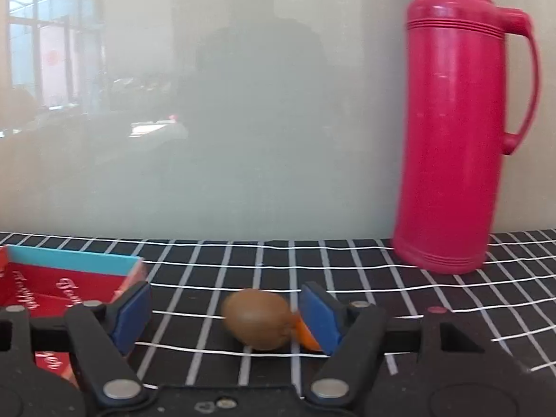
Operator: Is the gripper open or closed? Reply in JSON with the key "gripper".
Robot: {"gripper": "open"}
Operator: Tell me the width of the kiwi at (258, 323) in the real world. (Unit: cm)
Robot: 5.8 cm
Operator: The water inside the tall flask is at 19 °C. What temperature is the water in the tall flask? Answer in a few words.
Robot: 19 °C
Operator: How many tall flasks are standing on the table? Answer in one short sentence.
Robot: There is one tall flask on the table.
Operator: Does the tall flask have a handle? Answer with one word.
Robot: Yes
